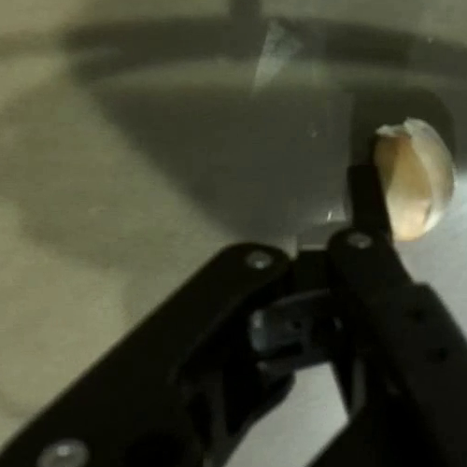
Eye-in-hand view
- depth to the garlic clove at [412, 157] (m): 0.15
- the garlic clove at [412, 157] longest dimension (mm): 27
